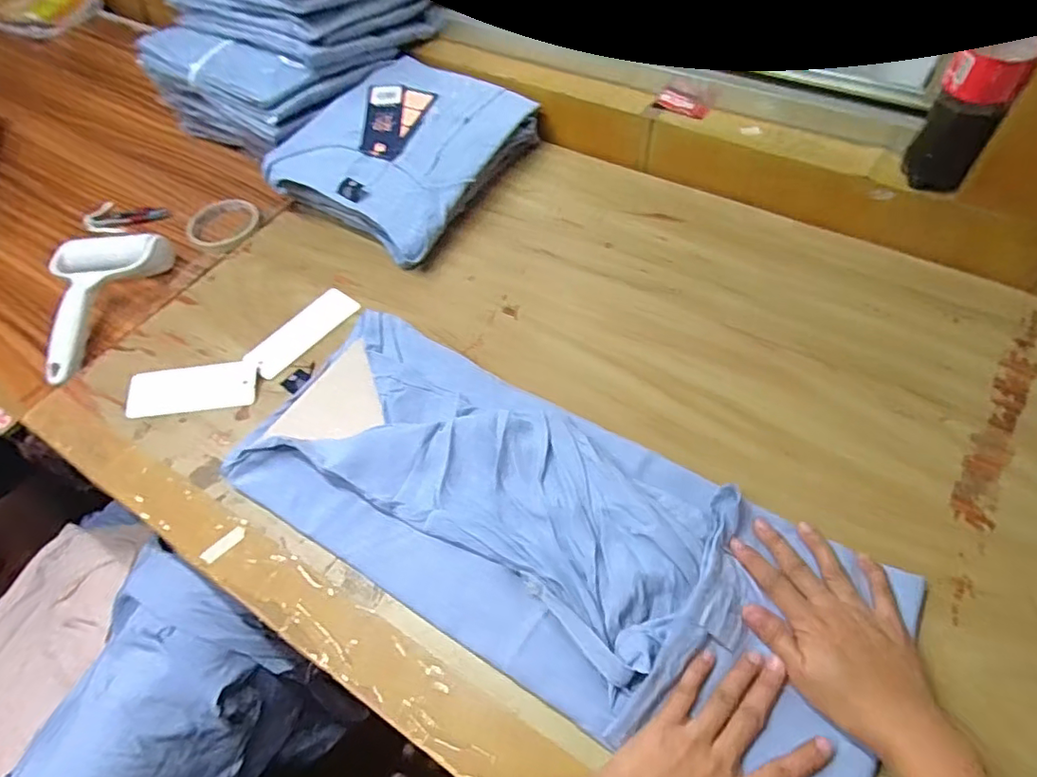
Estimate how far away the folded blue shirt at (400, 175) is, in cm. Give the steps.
Endpoints: (263, 173), (537, 103)
Real size ≈ 33.7 cm
Size in pixels = √((537 − 263)² + (173 − 103)²) = 283 px
Focal length ≈ 580 px
Distance from the camera = focal length × real size ÷ size in pixels = 580 × 33.7 ÷ 283 = 69.1 cm
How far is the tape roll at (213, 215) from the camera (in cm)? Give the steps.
Endpoints: (191, 244), (254, 204)
Real size ≈ 8.8 cm
Size in pixels = √((254 − 191)² + (244 − 204)²) = 75 px
Distance from the camera = focal length × real size ÷ size in pixels = 580 × 8.8 ÷ 75 = 68.1 cm
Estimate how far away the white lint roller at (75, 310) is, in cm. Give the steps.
Endpoints: (172, 243), (45, 380)
Real size ≈ 19.4 cm
Size in pixels = √((172 − 45)² + (380 − 243)²) = 187 px
Distance from the camera = focal length × real size ÷ size in pixels = 580 × 19.4 ÷ 187 = 60.2 cm
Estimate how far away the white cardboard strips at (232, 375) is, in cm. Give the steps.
Endpoints: (124, 413), (360, 308)
Real size ≈ 25.2 cm
Size in pixels = √((360 − 124)² + (413 − 308)²) = 258 px
Distance from the camera = focal length × real size ÷ size in pixels = 580 × 25.2 ÷ 258 = 56.7 cm
